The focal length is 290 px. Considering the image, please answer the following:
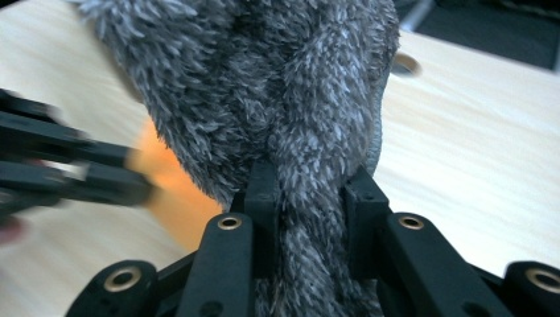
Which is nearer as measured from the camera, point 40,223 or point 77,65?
point 40,223

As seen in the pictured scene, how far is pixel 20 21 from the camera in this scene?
0.406 metres

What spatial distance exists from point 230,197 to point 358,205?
4.2cm

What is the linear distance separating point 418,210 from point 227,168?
0.208 meters

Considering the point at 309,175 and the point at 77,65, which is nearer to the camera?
the point at 309,175

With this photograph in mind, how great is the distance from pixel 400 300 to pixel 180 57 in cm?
8.2

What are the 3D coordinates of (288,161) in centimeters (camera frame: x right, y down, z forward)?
(0.3, 0.1, 8.3)

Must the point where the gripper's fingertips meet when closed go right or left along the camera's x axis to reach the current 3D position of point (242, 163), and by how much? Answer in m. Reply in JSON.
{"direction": "left", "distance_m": 0.021}

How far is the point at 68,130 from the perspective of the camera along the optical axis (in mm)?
157

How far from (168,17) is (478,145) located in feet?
1.037

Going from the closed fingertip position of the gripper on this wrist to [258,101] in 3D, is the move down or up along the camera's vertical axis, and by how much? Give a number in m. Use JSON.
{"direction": "up", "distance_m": 0.025}

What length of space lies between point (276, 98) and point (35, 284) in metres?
0.234

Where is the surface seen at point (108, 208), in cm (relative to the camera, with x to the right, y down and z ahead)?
(-14.4, 4.2, 24.1)

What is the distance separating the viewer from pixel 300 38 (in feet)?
0.293

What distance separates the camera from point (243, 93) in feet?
0.297

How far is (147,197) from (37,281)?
0.134m

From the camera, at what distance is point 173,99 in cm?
8.3

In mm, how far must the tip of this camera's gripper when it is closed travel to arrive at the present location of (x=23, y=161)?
155

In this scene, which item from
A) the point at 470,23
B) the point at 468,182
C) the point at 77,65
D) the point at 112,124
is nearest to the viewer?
the point at 468,182

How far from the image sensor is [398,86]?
343mm

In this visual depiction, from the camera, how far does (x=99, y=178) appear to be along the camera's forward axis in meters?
0.142

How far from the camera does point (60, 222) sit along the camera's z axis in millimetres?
232

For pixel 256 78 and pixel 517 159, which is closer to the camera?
pixel 256 78

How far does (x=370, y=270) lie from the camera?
0.076 meters

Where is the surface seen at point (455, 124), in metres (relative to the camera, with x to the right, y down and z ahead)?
(0.188, -0.036, 0.307)

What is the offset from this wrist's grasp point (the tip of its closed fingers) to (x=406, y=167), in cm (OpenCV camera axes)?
(11.2, 0.2, 16.0)

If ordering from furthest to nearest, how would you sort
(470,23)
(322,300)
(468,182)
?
1. (470,23)
2. (468,182)
3. (322,300)
